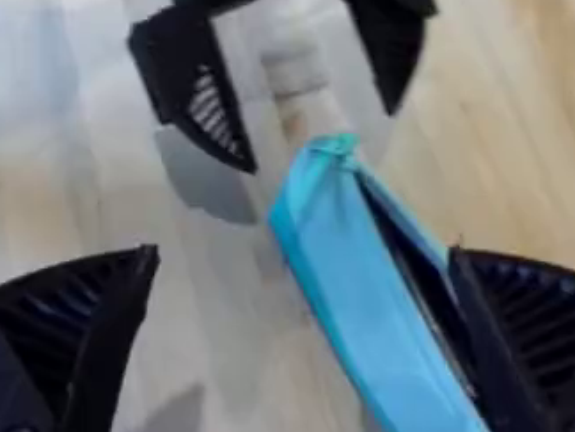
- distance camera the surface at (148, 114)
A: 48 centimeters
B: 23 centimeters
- A
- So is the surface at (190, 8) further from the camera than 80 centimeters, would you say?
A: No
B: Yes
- A
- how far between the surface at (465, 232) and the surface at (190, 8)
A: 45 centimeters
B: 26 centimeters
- B
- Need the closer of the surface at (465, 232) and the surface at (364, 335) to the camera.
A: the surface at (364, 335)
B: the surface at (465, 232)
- A
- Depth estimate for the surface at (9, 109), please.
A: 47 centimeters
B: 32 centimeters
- A
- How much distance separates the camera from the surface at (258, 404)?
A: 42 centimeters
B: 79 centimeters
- A
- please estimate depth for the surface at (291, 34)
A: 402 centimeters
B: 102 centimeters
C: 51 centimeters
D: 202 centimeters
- C
